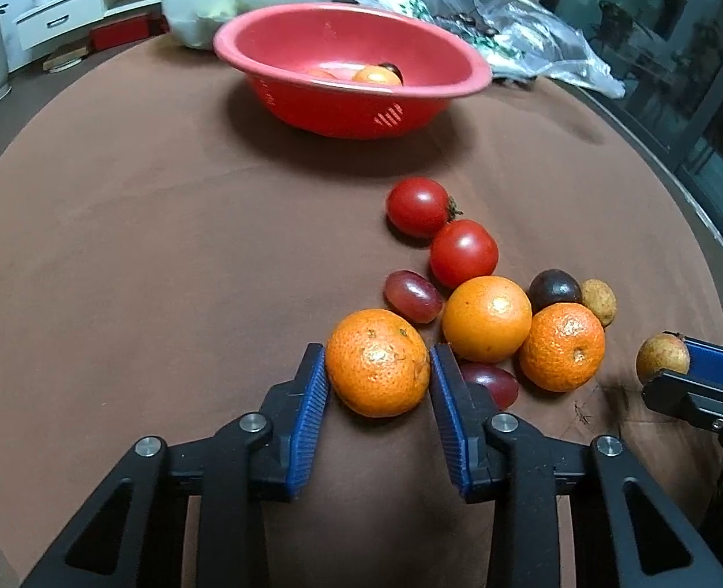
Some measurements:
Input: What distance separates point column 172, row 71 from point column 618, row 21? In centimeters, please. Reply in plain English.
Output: Straight-line distance, point column 172, row 71 to point column 618, row 21: 312.1 cm.
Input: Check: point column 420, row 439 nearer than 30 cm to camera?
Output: yes
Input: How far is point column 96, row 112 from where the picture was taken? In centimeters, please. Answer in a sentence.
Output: Point column 96, row 112 is at a depth of 23.7 cm.
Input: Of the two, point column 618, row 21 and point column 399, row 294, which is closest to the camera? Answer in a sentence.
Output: Of the two, point column 618, row 21 and point column 399, row 294, the one nearest the camera is point column 399, row 294.
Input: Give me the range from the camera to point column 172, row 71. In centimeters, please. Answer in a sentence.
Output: The camera sees point column 172, row 71 at a depth of 28.5 cm.
